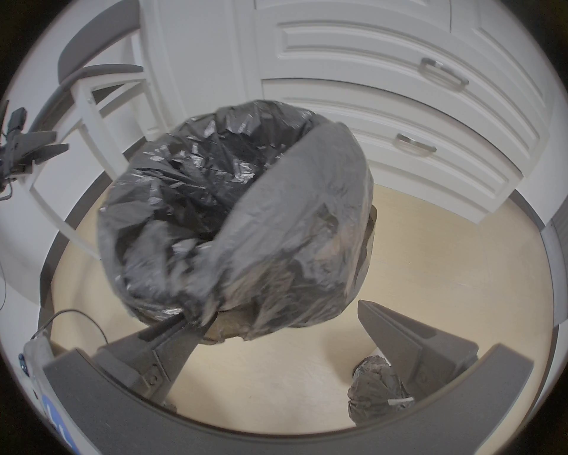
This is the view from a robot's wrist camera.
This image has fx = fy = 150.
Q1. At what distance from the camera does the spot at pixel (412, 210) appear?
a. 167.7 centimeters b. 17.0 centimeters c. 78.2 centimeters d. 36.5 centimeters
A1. d

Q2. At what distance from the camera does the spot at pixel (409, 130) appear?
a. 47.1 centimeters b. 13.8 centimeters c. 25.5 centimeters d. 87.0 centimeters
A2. c

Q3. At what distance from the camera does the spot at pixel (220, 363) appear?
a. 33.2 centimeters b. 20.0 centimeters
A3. b

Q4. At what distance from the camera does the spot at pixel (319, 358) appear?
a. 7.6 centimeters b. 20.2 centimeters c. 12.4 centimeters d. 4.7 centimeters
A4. b

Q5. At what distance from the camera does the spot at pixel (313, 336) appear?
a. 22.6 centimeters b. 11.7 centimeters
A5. a

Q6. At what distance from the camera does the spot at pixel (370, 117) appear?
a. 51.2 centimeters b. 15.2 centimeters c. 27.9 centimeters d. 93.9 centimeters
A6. c

